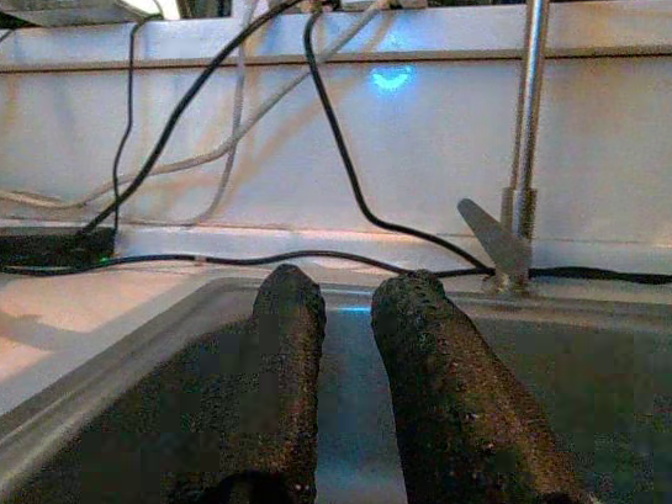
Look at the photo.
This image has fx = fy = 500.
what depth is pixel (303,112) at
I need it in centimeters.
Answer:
Around 45.9 cm.
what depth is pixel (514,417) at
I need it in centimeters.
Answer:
Around 6.3 cm.
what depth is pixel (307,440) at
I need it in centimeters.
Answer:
Around 6.2 cm.
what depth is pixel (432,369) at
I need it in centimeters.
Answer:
Around 7.3 cm.
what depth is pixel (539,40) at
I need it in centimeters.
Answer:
Around 37.1 cm.
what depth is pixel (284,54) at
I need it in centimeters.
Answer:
Around 44.0 cm.
